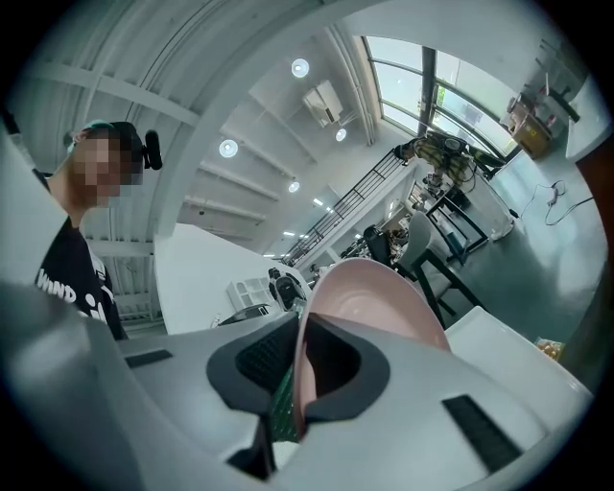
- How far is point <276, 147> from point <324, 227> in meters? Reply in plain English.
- It's about 3.8 metres.
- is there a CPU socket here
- No.
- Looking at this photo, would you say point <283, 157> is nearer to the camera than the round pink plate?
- No.
